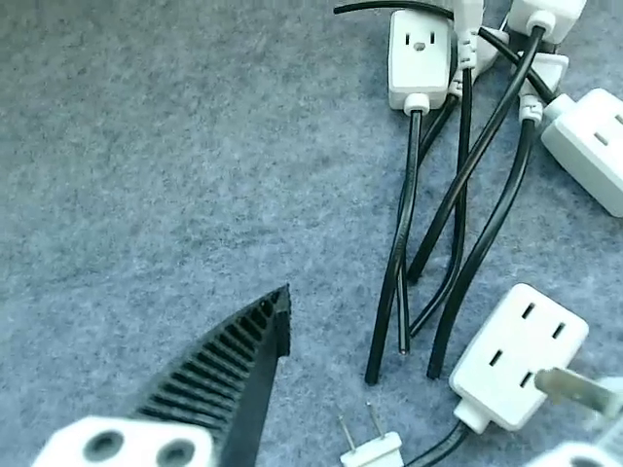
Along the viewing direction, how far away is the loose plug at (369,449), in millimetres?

171

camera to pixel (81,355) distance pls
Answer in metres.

0.216

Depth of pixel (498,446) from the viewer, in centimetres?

16.9

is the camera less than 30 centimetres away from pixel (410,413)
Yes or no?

yes

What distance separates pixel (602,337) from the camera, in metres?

0.174

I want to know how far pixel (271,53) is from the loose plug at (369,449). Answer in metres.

0.209

